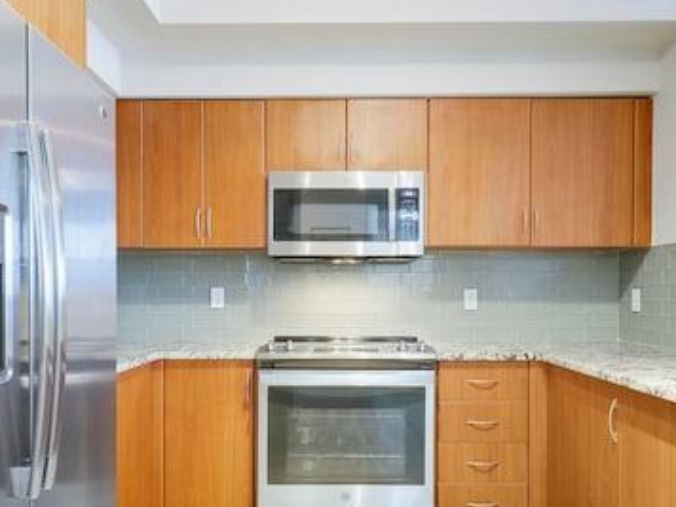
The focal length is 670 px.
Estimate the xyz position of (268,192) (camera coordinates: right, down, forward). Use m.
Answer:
(-0.33, -0.28, 3.19)

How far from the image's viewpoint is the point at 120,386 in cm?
244

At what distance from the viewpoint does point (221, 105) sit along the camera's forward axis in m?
3.26

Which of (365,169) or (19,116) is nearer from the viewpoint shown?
(19,116)

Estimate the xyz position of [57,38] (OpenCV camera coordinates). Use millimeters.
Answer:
(-806, -612, 1957)

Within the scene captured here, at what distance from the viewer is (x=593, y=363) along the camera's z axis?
2.38 m

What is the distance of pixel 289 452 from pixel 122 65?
198 centimetres

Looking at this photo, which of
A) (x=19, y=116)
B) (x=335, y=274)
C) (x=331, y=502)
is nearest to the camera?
(x=19, y=116)

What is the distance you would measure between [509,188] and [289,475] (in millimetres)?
1689

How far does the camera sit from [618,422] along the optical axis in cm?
217

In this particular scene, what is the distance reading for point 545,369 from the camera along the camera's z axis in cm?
294

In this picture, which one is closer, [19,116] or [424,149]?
[19,116]

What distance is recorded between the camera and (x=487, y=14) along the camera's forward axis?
2.90m

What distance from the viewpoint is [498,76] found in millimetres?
3234

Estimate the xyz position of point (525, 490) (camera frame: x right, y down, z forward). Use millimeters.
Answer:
(831, 1057, 2899)

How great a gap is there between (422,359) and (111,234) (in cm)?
145

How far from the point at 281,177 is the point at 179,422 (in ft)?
4.01

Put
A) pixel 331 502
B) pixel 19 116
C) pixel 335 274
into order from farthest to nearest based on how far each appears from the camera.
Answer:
pixel 335 274 > pixel 331 502 > pixel 19 116

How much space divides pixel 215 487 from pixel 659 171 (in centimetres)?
250

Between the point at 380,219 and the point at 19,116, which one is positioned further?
the point at 380,219

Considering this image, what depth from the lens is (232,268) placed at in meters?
3.56

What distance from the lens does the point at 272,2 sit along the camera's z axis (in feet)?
9.55

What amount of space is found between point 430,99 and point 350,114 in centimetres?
39
